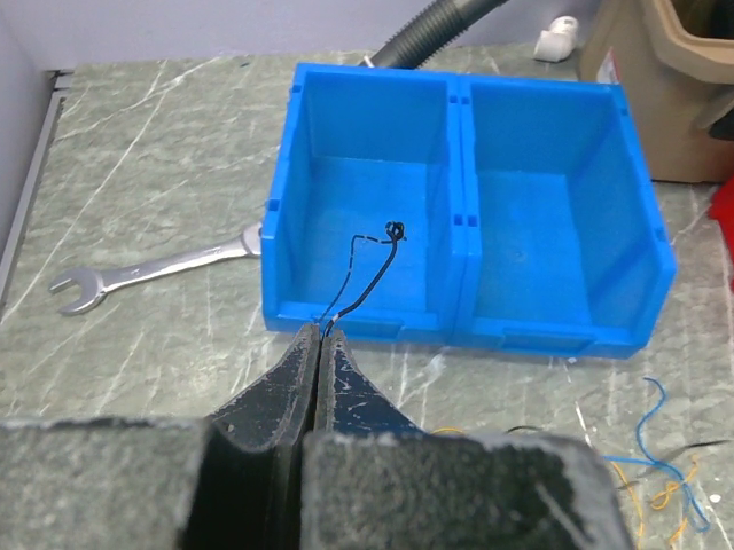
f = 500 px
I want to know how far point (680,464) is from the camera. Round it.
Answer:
It's about 16 inches away.
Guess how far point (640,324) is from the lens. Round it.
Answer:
Looks like 15 inches.
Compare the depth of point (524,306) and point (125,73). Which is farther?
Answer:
Point (125,73) sits farther back.
